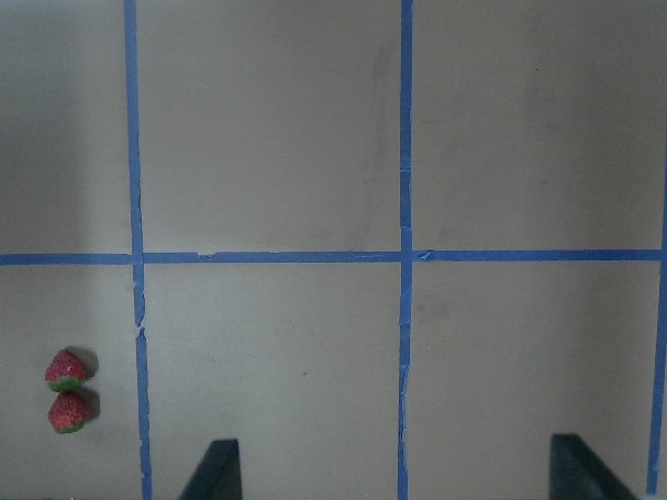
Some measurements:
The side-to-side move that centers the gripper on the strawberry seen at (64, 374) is 27.0 cm to the left.
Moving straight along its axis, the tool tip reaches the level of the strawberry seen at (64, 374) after 28.0 cm.
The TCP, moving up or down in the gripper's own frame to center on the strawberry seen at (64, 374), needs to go 6.8 cm down.
